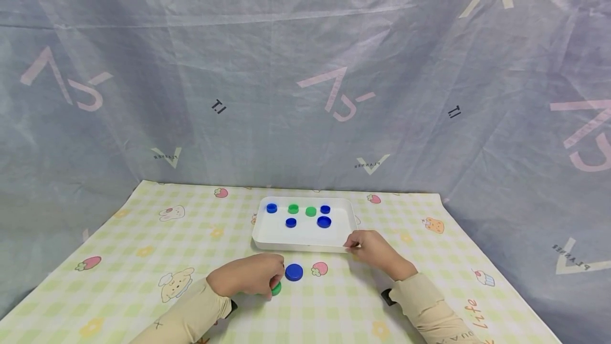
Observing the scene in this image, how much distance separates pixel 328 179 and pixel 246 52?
18.32 inches

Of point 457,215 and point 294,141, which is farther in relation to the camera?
point 457,215

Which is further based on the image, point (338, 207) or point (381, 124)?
point (338, 207)

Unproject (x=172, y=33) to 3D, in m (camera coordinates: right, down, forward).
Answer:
(-0.264, -0.307, 0.451)

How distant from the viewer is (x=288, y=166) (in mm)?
696

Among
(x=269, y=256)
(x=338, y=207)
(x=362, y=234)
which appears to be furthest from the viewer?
(x=338, y=207)

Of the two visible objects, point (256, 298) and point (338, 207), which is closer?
point (256, 298)

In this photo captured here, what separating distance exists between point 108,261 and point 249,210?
0.34m

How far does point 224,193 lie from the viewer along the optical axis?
29.25 inches

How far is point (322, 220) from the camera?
0.64m

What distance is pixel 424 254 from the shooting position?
576 mm

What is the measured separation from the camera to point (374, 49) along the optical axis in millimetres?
483

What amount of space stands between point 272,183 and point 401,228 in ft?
1.40

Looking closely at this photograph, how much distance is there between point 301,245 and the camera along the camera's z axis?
21.37 inches

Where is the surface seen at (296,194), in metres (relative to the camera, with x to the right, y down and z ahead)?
(-0.026, 0.085, 0.762)

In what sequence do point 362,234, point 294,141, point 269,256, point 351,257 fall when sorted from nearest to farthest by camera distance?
point 269,256 → point 362,234 → point 351,257 → point 294,141

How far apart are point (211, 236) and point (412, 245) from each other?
53.0 cm

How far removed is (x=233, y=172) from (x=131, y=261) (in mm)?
343

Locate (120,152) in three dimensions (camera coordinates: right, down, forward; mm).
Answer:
(-507, -60, 623)

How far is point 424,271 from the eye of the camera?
529mm

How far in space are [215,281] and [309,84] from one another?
1.556 ft

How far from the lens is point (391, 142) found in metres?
0.68

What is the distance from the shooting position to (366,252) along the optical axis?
46.3cm
